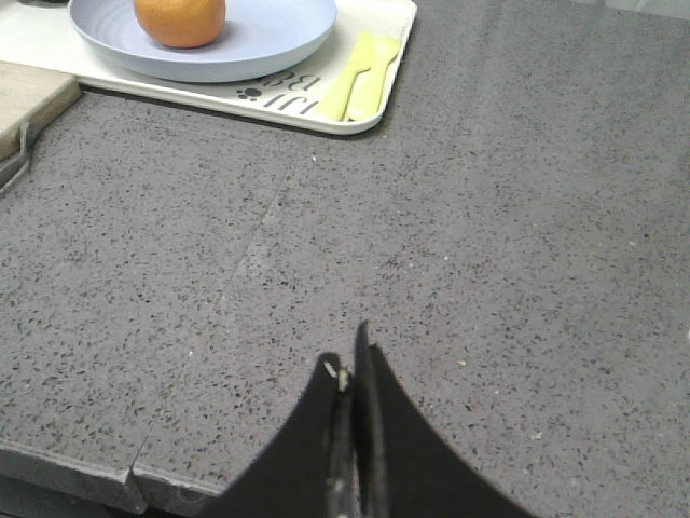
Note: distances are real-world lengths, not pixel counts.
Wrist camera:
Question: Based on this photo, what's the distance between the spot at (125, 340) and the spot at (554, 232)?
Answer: 25.7 cm

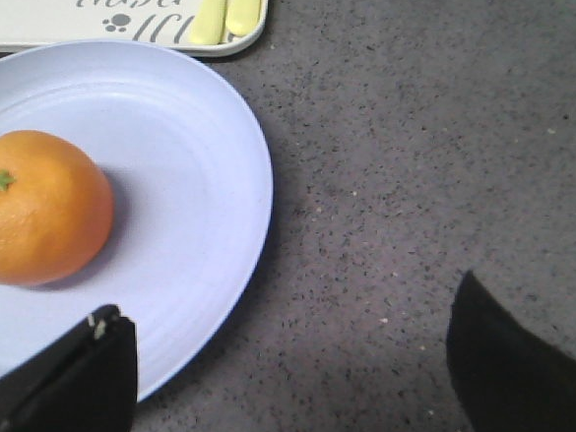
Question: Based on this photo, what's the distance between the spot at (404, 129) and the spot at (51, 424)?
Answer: 25.1 cm

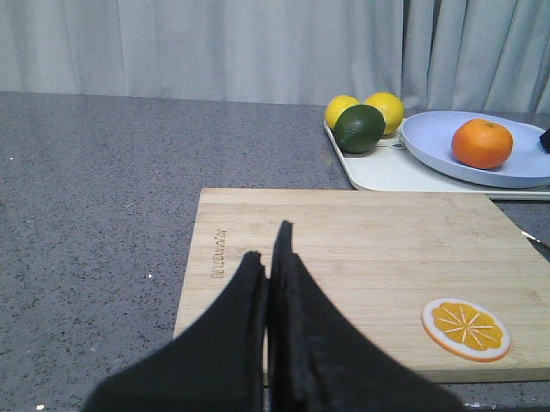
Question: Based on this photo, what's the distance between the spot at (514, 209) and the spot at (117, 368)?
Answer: 45.8 cm

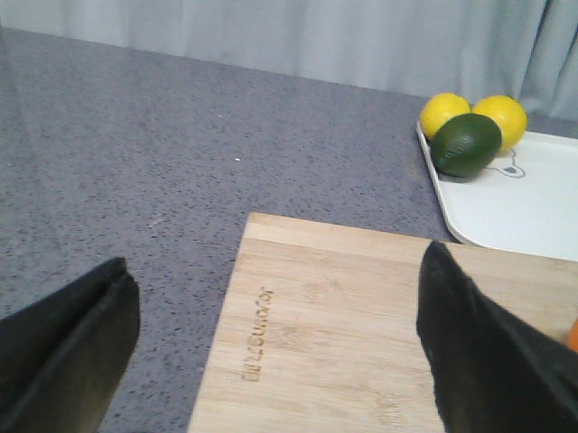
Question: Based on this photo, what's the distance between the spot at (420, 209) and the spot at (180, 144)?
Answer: 26.5 cm

